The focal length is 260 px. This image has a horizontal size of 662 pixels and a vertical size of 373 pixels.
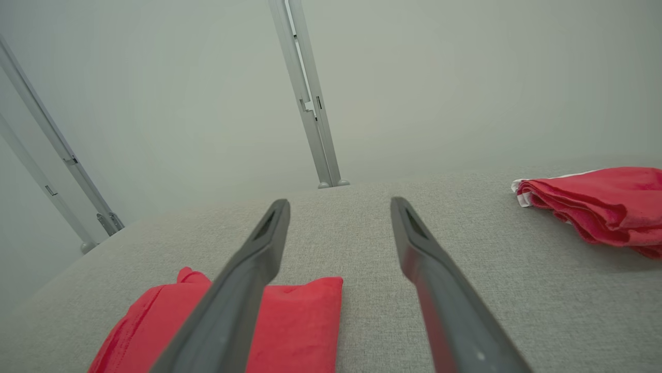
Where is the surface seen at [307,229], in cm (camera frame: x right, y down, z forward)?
(-3.3, 6.4, 36.6)

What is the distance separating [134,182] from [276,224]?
1179 millimetres

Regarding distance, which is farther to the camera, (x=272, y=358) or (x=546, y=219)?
(x=546, y=219)

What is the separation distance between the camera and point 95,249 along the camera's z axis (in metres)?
0.52

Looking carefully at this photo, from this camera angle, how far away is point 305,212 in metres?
0.41

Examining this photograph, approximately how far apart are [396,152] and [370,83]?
205mm

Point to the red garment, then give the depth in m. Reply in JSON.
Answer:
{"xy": [294, 321], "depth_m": 0.204}

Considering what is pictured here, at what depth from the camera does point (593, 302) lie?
191 millimetres

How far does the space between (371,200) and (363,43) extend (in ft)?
1.45

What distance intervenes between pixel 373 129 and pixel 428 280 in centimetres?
68.4

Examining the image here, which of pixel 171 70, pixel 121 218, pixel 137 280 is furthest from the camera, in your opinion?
pixel 121 218

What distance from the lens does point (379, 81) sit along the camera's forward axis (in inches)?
26.12

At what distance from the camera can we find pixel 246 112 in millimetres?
773

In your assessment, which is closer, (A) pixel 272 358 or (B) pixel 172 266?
(A) pixel 272 358

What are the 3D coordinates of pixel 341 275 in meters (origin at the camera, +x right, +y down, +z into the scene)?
(0.011, 0.098, 0.274)

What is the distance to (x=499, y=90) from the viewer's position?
0.62 meters

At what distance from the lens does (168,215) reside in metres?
0.57

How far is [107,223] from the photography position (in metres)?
1.09
